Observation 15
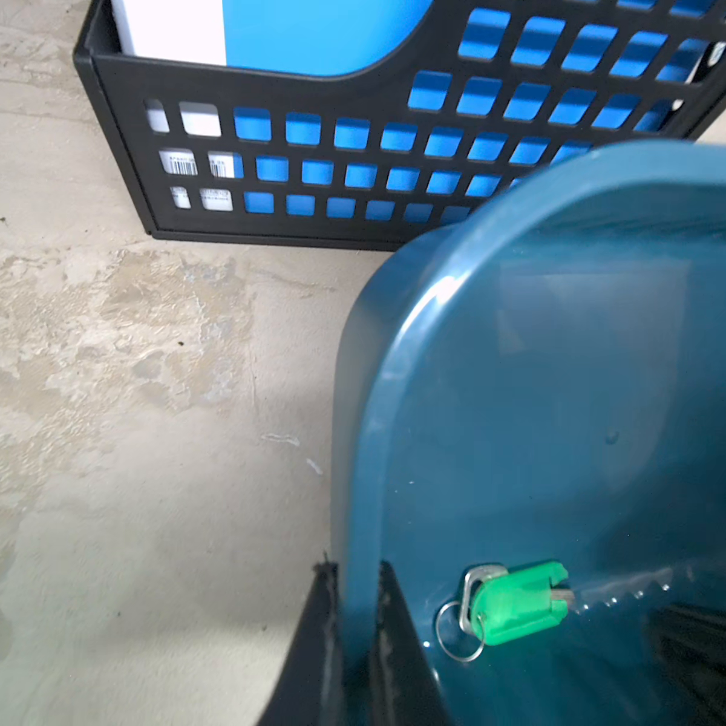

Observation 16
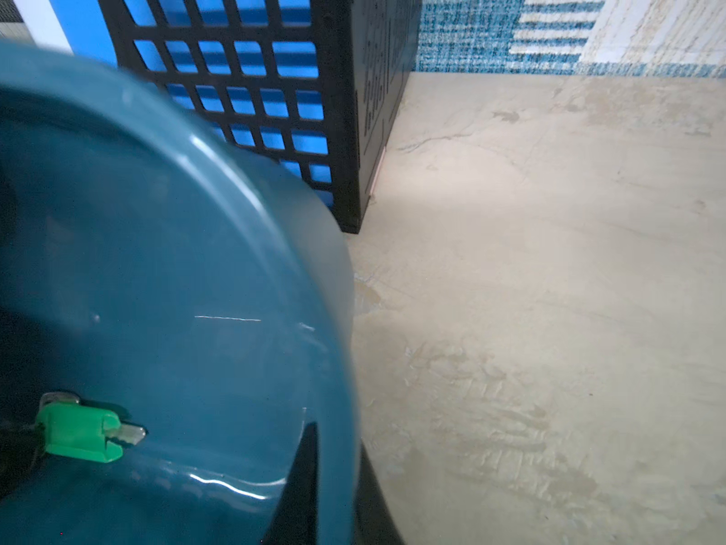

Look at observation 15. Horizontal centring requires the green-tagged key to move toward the left.
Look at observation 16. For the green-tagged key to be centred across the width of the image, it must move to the right.
